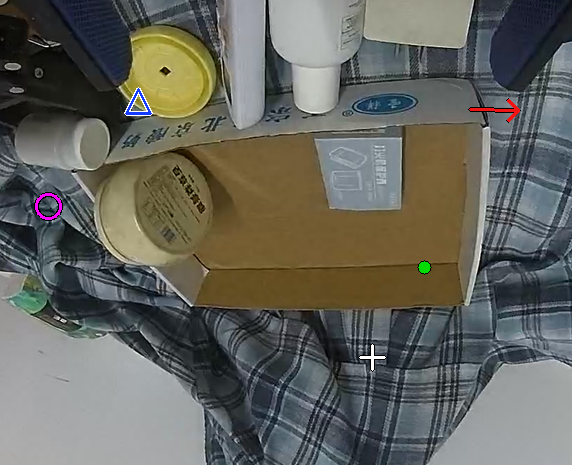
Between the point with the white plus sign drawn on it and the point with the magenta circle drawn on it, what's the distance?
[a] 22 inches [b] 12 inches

b

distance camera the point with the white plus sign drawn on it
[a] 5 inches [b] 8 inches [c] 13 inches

c

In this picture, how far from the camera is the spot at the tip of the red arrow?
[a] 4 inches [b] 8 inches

b

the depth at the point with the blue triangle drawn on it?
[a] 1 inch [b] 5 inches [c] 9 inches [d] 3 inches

c

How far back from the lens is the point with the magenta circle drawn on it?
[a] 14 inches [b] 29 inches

a

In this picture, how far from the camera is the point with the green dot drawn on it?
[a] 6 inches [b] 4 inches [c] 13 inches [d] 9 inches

c

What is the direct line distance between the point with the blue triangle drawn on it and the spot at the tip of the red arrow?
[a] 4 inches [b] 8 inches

b

